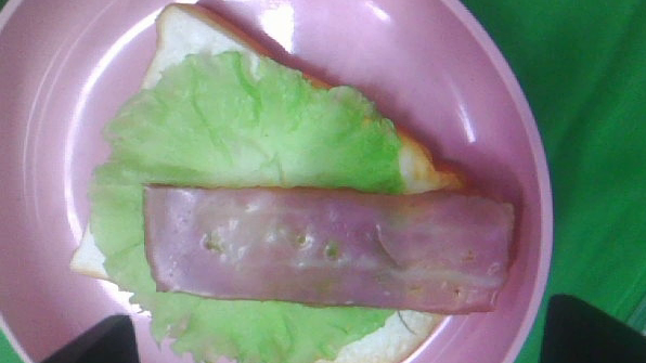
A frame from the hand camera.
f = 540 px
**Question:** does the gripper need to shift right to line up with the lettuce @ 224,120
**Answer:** no

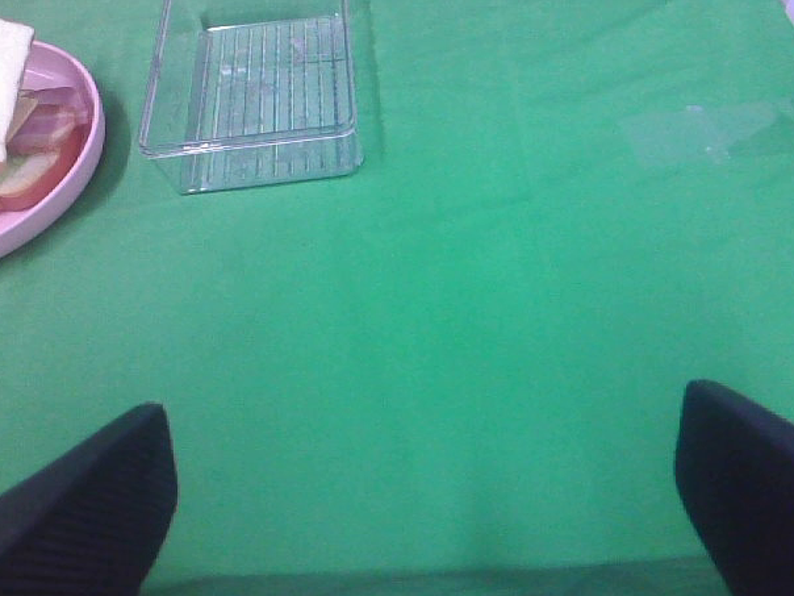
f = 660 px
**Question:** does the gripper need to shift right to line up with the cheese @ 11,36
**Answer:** no

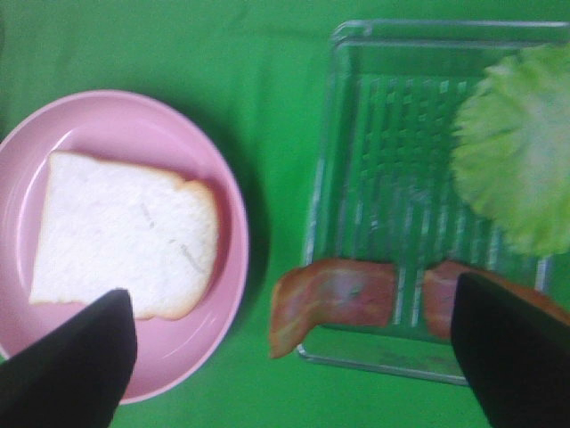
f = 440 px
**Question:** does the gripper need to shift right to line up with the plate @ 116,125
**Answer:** no

